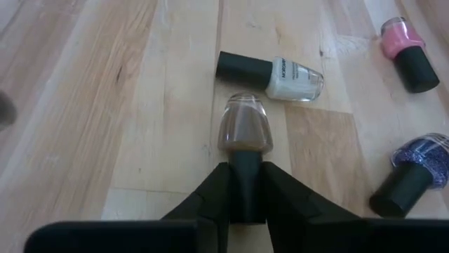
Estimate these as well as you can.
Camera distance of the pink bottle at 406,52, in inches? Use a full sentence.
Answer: Relative to the camera, the pink bottle at 406,52 sits at a depth of 6.2in.
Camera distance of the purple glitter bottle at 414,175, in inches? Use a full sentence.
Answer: Relative to the camera, the purple glitter bottle at 414,175 sits at a depth of 4.4in.
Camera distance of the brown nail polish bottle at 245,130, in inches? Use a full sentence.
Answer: Relative to the camera, the brown nail polish bottle at 245,130 sits at a depth of 4.2in.
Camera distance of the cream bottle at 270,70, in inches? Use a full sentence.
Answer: Relative to the camera, the cream bottle at 270,70 sits at a depth of 4.9in.
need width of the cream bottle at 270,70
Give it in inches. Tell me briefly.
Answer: For the cream bottle at 270,70, the width is 0.7in.
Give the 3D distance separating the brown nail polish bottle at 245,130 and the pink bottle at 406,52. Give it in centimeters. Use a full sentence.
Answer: In the real scene, the brown nail polish bottle at 245,130 and the pink bottle at 406,52 are separated by 13.9cm, point to point.
